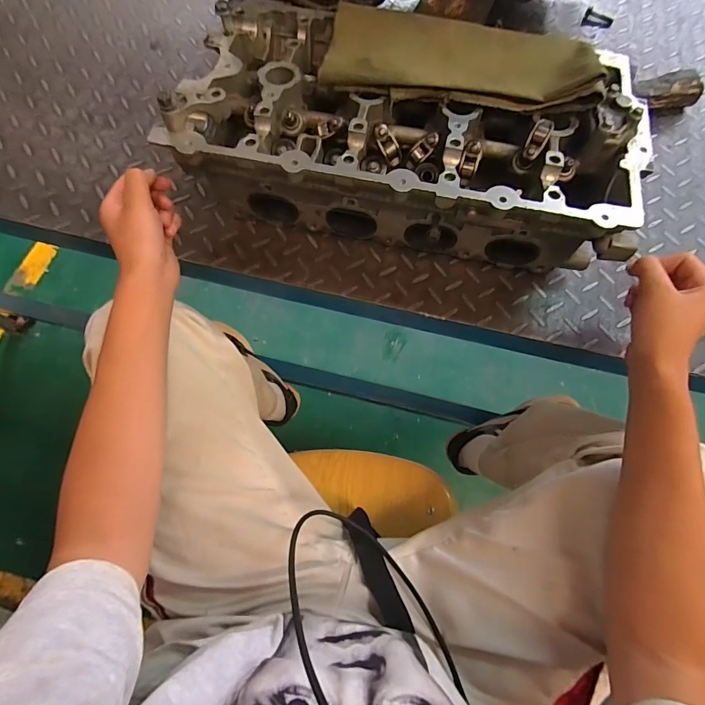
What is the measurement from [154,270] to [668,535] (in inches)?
19.72

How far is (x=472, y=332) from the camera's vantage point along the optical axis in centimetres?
45.0

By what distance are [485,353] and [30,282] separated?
4.626 ft

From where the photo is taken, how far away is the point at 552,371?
1.152 metres

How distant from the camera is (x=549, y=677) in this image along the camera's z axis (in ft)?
1.237

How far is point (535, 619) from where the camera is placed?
0.383 m

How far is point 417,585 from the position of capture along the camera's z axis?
447 millimetres

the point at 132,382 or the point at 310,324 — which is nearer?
the point at 132,382

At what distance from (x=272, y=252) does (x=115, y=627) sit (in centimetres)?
37.5

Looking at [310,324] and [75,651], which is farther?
[310,324]

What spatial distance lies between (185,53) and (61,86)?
182 millimetres

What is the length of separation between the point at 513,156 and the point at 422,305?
175 mm

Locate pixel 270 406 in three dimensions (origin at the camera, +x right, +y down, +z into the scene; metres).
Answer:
(-0.151, 0.099, 0.733)

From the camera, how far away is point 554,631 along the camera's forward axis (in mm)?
373

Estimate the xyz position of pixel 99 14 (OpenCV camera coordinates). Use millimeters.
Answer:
(-400, -534, 620)

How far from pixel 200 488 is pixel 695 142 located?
794 mm

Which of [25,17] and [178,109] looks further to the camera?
[25,17]

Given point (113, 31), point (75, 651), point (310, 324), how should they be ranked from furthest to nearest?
point (310, 324) > point (113, 31) > point (75, 651)

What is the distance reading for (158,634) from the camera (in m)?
0.413

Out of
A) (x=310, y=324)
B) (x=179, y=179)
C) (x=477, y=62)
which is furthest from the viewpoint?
(x=310, y=324)

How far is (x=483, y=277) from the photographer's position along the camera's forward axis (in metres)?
0.469

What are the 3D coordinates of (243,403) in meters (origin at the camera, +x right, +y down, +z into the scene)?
(-0.131, 0.062, 0.479)

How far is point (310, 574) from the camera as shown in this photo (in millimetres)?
431
